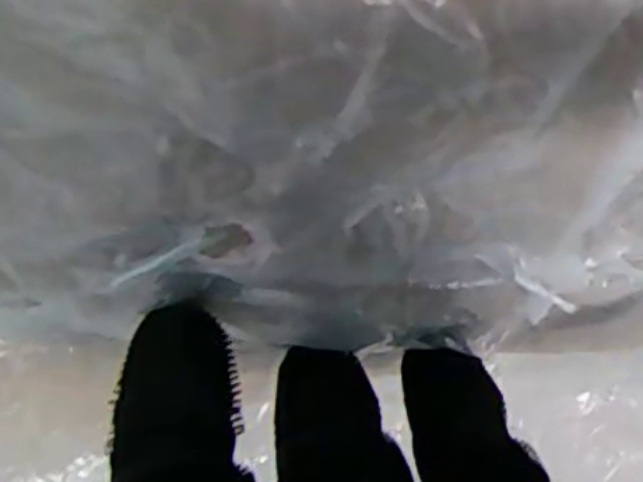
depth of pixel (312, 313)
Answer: Pixel (312, 313) has a depth from the camera of 0.137 metres.
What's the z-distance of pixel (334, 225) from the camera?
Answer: Measured from the camera, pixel (334, 225) is 0.122 metres away.
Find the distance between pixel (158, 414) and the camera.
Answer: The camera sees pixel (158, 414) at a depth of 0.124 metres.
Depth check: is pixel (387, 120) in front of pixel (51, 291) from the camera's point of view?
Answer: yes
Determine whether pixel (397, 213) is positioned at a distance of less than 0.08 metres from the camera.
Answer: no
